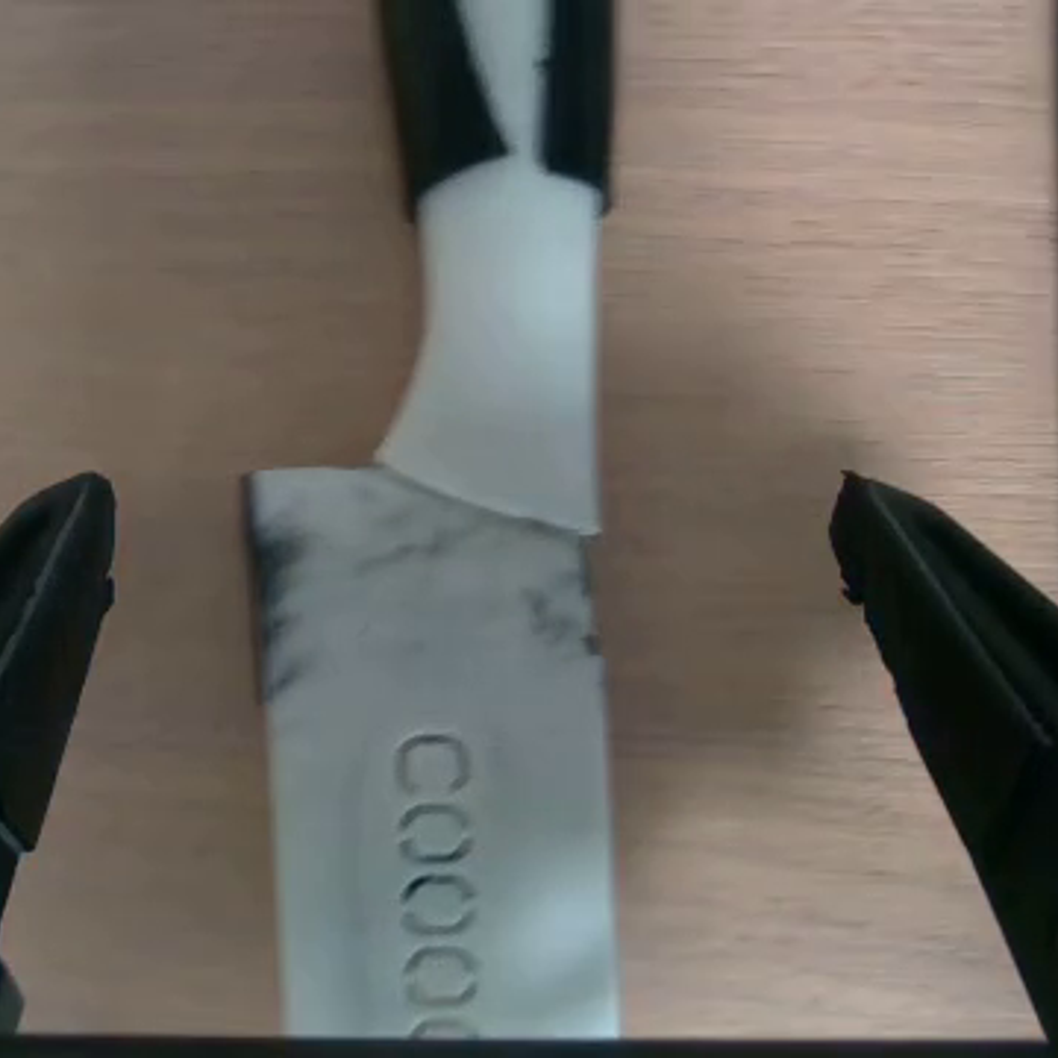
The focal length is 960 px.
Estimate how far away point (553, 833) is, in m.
0.146
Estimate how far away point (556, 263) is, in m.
0.151
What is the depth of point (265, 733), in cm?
16.0
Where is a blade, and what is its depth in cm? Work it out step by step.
Pixel: (424, 592)
Opposite edges: (272, 766), (603, 741)
Apparent span = √((603 - 272)² + (766 - 741)²) = 332 px
Real span ≈ 5.1 cm
Depth = focal length · real span / apparent span = 960 · 5.1 / 332 = 14.7 cm
